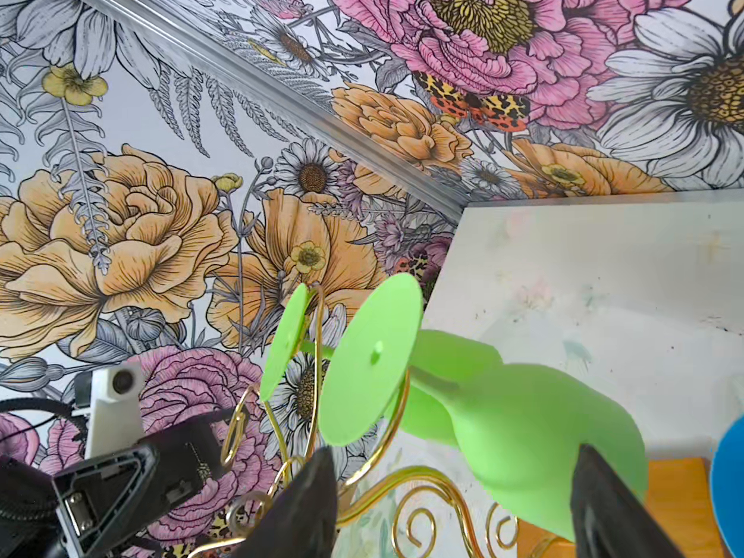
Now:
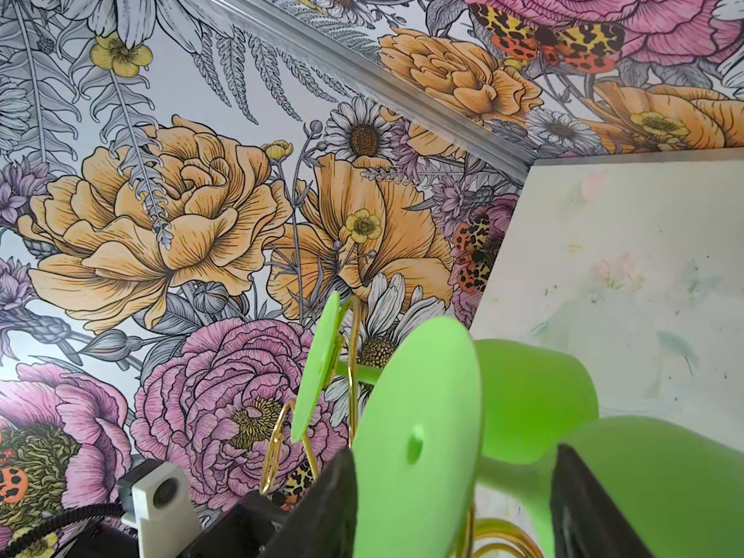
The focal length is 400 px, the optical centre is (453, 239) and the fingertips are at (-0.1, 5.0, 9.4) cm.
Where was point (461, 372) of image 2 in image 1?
[412, 308]
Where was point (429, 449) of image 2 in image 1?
[385, 356]
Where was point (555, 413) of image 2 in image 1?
[471, 363]
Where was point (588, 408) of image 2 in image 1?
[495, 361]
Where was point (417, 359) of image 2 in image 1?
[380, 303]
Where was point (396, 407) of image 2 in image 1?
[364, 333]
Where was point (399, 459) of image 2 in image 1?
[364, 362]
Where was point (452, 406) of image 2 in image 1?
[405, 329]
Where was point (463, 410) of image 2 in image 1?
[411, 331]
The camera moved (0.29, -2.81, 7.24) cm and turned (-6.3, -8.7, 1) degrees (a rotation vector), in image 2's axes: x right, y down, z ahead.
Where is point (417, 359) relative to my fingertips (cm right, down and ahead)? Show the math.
Same point in image 1: (380, 303)
Lens distortion: small
Corrected for the turn = (380, 303) rotated by (6.3, 8.7, -1) degrees = (443, 258)
Shift in y = 258 - 359 = -101 px
Pixels from centre = 258 - 239 = 19 px
Depth = (focal length * move down - pixels from centre * move ahead) / shift = (400 * (-2.81) - 19 * 7.24) / (-101) = (-1124 - 137.56) / (-101) = -1261.56 / (-101) = 12.5 cm
Right of the camera: about -1.1 cm
Down from the camera: about 3.5 cm
Offset = (right, down, depth) - fingertips = (-1.1, 3.5, 12.5) - (-0.1, 5.0, 9.4) = (-1.0, -1.5, 3.1) cm
Between the fingers? no
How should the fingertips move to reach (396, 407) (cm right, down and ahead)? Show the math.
Same point in image 1: (364, 333)
Lens distortion: small
Corrected for the turn = (364, 333) rotated by (6.3, 8.7, -1) degrees = (428, 287)
Shift in y = 287 - 407 = -120 px
Pixels from centre = 287 - 239 = 48 px
Depth = (focal length * move down - pixels from centre * move ahead) / shift = (400 * (-2.81) - 48 * 7.24) / (-120) = (-1124 - 347.52) / (-120) = -1471.52 / (-120) = 12.3 cm
Right of the camera: about -1.7 cm
Down from the camera: about 4.8 cm
Offset = (right, down, depth) - fingertips = (-1.7, 4.8, 12.3) - (-0.1, 5.0, 9.4) = (-1.6, -0.2, 2.9) cm
Between the fingers? no
